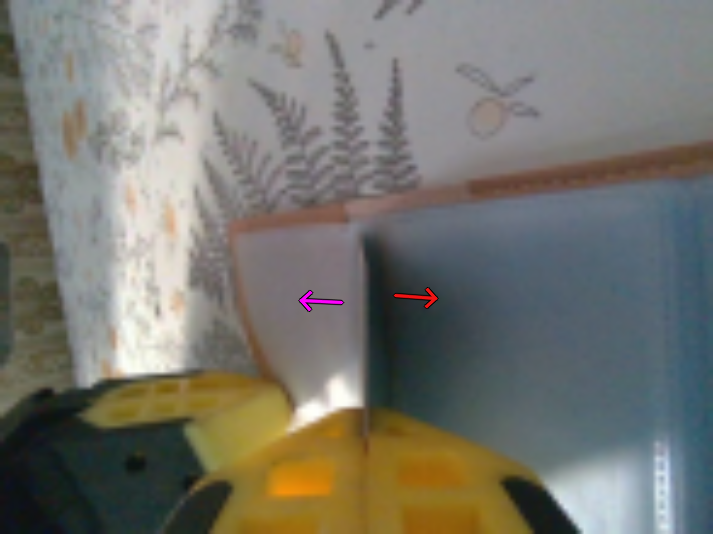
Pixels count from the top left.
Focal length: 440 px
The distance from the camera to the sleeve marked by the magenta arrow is 14.3 cm.
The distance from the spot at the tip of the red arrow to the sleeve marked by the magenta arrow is 5.2 cm.
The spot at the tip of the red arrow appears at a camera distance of 10.7 cm.
